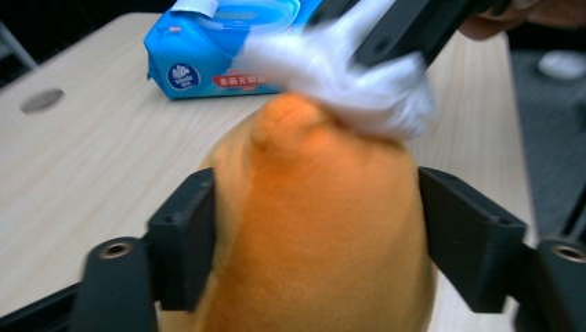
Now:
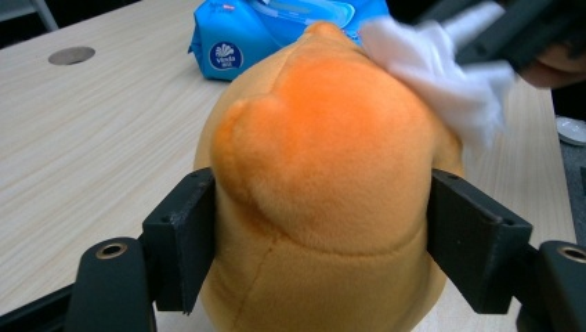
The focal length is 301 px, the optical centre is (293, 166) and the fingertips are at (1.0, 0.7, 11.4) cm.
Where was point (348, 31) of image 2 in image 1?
[294, 28]
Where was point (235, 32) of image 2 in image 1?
[186, 52]
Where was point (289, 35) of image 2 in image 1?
[237, 45]
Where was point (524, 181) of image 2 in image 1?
[482, 148]
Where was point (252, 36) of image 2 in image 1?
[202, 53]
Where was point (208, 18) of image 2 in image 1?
[157, 44]
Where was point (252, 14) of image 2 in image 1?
[198, 31]
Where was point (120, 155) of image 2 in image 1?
[101, 192]
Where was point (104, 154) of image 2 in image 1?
[85, 193]
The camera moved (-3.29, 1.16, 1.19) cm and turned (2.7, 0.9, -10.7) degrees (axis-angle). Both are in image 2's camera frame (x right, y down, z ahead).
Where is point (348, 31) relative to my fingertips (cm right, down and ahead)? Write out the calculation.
In image 1: (294, 28)
Lens distortion: small
With the camera's turn undone = (294, 28) rotated by (-2.7, -0.9, 10.7) degrees = (313, 47)
Shift in x = 313 - 348 = -35 px
Pixels from centre = 313 - 293 = 20 px
Depth = (focal length * move right - pixels from centre * move ahead) / shift = (301 * (-3.29) - 20 * 1.19) / (-35) = (-990.29 - 23.8) / (-35) = -1014.09 / (-35) = 29.0 cm
Right of the camera ~ 5.4 cm
Down from the camera ~ -13.1 cm
From the fingertips = (right, down, depth) - fingertips = (5.4, -13.1, 29.0) - (1.0, 0.7, 11.4) = (4.4, -13.8, 17.6) cm
Would the fingertips close on that exact spot? no
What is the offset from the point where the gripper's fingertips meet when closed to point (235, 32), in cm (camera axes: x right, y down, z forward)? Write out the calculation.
In image 1: (186, 52)
Lens distortion: small
With the camera's turn undone = (186, 52) rotated by (-2.7, -0.9, 10.7) degrees = (204, 49)
Shift in x = 204 - 235 = -31 px
Pixels from centre = 204 - 293 = -89 px
Depth = (focal length * move right - pixels from centre * move ahead) / shift = (301 * (-3.29) - (-89) * 1.19) / (-31) = (-990.29 - (-105.91)) / (-31) = -884.38 / (-31) = 28.5 cm
Right of the camera = (x - centre x) * depth / focal length = (235 - 293) * 28.5 / 301 = -5.5 cm
Down from the camera = (y - centre y) * depth / focal length = (32 - 166) * 28.5 / 301 = -12.7 cm
From the fingertips = (right, down, depth) - fingertips = (-5.5, -12.7, 28.5) - (1.0, 0.7, 11.4) = (-6.5, -13.4, 17.1) cm
Would the fingertips close on that exact spot? no
